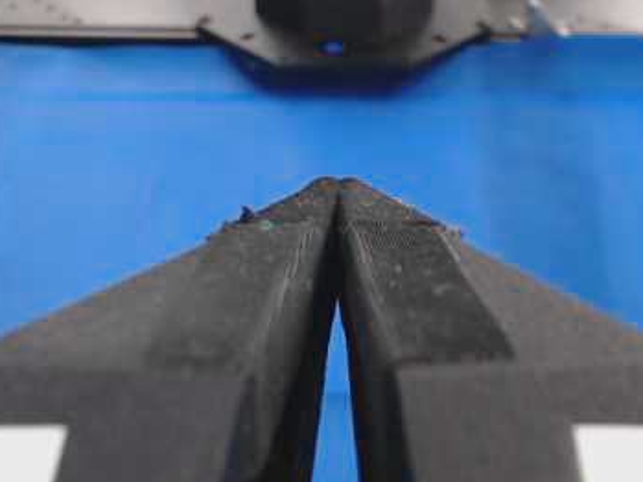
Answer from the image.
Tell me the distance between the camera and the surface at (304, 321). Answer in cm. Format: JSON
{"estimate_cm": 13.5}
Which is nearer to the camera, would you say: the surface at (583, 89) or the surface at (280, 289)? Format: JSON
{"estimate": "surface at (280, 289)"}
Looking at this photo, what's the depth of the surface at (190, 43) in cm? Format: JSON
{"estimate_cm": 71.6}
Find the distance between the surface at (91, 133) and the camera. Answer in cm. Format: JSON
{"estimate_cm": 64.8}
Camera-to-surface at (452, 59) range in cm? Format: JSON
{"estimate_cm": 69.9}
